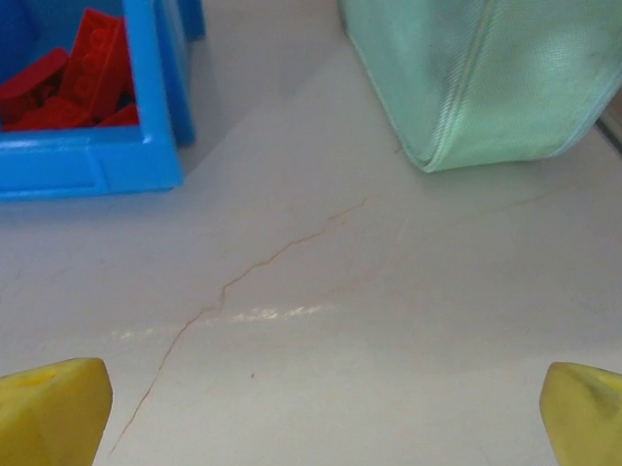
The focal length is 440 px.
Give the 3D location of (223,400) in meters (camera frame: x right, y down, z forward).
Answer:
(-0.038, 0.074, 0.194)

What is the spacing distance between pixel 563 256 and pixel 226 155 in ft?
0.697

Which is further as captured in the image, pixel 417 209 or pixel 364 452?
pixel 417 209

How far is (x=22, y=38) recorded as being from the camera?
339mm

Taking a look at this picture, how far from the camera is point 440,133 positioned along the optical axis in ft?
0.763

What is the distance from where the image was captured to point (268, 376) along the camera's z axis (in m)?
0.201

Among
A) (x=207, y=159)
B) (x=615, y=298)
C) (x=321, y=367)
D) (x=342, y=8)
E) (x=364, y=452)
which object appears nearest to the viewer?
(x=364, y=452)

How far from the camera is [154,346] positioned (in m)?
0.209

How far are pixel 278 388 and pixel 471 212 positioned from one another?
5.97 inches

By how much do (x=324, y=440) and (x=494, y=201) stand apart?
0.564 feet

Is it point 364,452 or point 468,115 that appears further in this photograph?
point 468,115

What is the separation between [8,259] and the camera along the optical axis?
0.238m

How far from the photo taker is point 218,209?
0.261m

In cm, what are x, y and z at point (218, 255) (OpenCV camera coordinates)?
(-5.0, 1.2, 24.1)

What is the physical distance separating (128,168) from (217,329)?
93mm

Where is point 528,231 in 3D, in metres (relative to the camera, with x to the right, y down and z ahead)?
(0.128, -0.001, 0.253)

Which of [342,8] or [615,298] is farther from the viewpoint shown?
[342,8]

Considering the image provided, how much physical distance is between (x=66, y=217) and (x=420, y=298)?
0.204 metres

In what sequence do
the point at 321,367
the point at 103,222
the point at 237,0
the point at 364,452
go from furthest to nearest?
the point at 237,0 > the point at 103,222 > the point at 321,367 > the point at 364,452

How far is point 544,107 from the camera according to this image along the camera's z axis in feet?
0.748

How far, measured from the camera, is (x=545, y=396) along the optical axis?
9.4 centimetres

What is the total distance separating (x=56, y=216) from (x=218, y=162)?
9.9 centimetres

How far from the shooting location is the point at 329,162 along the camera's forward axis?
28.5 cm
